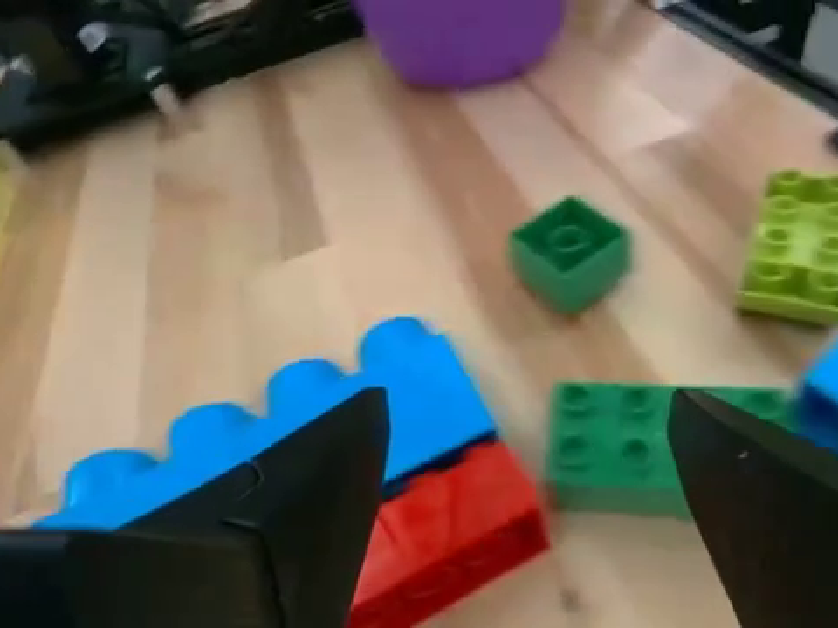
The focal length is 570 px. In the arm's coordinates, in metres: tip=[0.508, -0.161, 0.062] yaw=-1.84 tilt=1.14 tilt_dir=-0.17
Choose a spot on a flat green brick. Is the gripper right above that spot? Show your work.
Flat green brick: pixel (622, 443)
Going straight down, the gripper lands at: (570, 549)
Offset right in the image ≈ 0.018 m
Offset up in the image ≈ 0.018 m
Image right, in the arm's axes = (cos(yaw), sin(yaw)) = (cos(-1.84), sin(-1.84)) = (-0.266, -0.964)
Image up, in the arm's axes = (-sin(yaw), cos(yaw)) = (0.964, -0.266)
Move = offset right * image right + offset up * image up = 0.018 * (-0.266, -0.964) + 0.018 * (0.964, -0.266) = (0.013, -0.022) m
Goal = tip + move = (0.508, -0.161) + (0.013, -0.022) = (0.521, -0.183) m
Distance to move = sqrt(0.013^2 + (-0.022)^2) = 0.026 m
Lined up (within 0.02 m)? 0.026 >= 0.02, so no
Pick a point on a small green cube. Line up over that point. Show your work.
Small green cube: pixel (571, 253)
Going straight down, the gripper lands at: (570, 549)
Offset right in the image ≈ 0.014 m
Offset up in the image ≈ 0.093 m
Image right, in the arm's axes = (cos(yaw), sin(yaw)) = (cos(-1.84), sin(-1.84)) = (-0.266, -0.964)
Image up, in the arm's axes = (-sin(yaw), cos(yaw)) = (0.964, -0.266)
Move = offset right * image right + offset up * image up = 0.014 * (-0.266, -0.964) + 0.093 * (0.964, -0.266) = (0.086, -0.038) m
Goal = tip + move = (0.508, -0.161) + (0.086, -0.038) = (0.594, -0.199) m
Distance to move = sqrt(0.086^2 + (-0.038)^2) = 0.094 m
Lined up already (within 0.02 m)? 0.094 >= 0.02, so no
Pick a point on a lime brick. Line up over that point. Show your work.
Lime brick: pixel (803, 245)
Going straight down, the gripper lands at: (570, 549)
Offset right in the image ≈ 0.088 m
Offset up in the image ≈ 0.082 m
Image right, in the arm's axes = (cos(yaw), sin(yaw)) = (cos(-1.84), sin(-1.84)) = (-0.266, -0.964)
Image up, in the arm's axes = (-sin(yaw), cos(yaw)) = (0.964, -0.266)
Move = offset right * image right + offset up * image up = 0.088 * (-0.266, -0.964) + 0.082 * (0.964, -0.266) = (0.056, -0.107) m
Goal = tip + move = (0.508, -0.161) + (0.056, -0.107) = (0.564, -0.268) m
Distance to move = sqrt(0.056^2 + (-0.107)^2) = 0.121 m
Lined up already (within 0.02 m)? 0.121 >= 0.02, so no
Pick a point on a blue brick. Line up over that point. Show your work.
Blue brick: pixel (428, 377)
Going straight down, the gripper lands at: (570, 549)
Offset right in the image ≈ -0.032 m
Offset up in the image ≈ 0.036 m
Image right, in the arm's axes = (cos(yaw), sin(yaw)) = (cos(-1.84), sin(-1.84)) = (-0.266, -0.964)
Image up, in the arm's axes = (-sin(yaw), cos(yaw)) = (0.964, -0.266)
Move = offset right * image right + offset up * image up = -0.032 * (-0.266, -0.964) + 0.036 * (0.964, -0.266) = (0.043, 0.021) m
Goal = tip + move = (0.508, -0.161) + (0.043, 0.021) = (0.551, -0.140) m
Distance to move = sqrt(0.043^2 + 0.021^2) = 0.048 m
Lined up already (within 0.02 m)? 0.048 >= 0.02, so no
